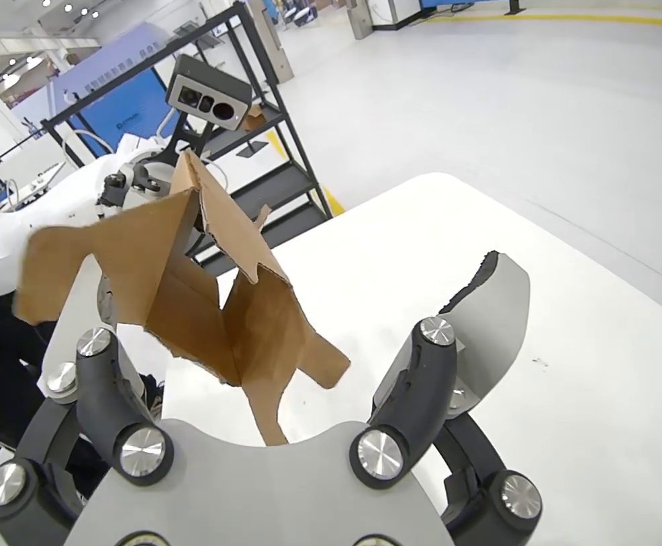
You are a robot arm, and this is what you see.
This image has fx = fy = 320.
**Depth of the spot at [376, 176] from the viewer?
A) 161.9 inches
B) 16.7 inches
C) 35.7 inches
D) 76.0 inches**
D)

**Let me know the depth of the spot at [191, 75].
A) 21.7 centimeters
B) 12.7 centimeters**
A)

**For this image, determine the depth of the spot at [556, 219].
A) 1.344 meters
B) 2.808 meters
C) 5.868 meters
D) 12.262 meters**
A)

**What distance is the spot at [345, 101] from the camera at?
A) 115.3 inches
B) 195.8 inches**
A)

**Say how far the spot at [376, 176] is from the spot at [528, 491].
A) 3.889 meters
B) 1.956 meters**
B)

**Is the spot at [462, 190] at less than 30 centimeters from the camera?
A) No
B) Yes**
A)

